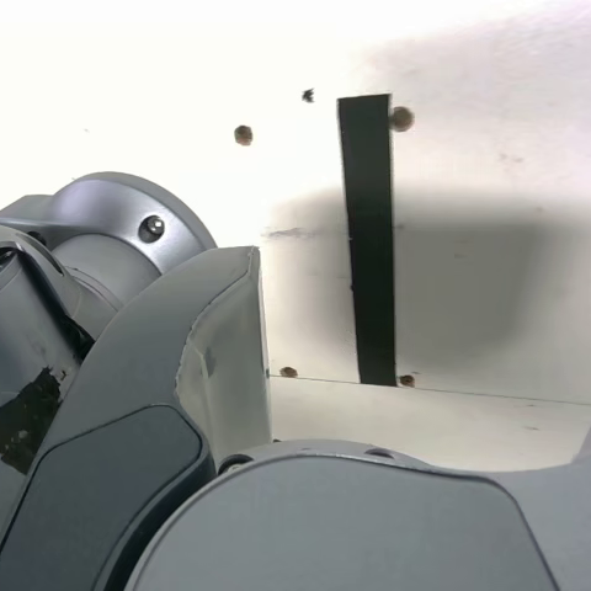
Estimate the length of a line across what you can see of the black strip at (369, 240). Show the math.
True size ≈ 1.9 cm
Endpoints: (349, 240), (393, 240)
Size in pixels = 393 − 349 = 44 px
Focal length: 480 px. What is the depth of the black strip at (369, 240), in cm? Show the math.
Depth = focal length × true size ÷ size in pixels = 480 × 1.9 ÷ 44 = 20.7 cm
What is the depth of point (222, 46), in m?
0.19
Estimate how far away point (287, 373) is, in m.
0.28
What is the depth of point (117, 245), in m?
0.22
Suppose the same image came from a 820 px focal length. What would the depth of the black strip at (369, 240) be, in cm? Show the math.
Depth = focal length × true size ÷ size in pixels = 820 × 1.9 ÷ 44 = 35.4 cm
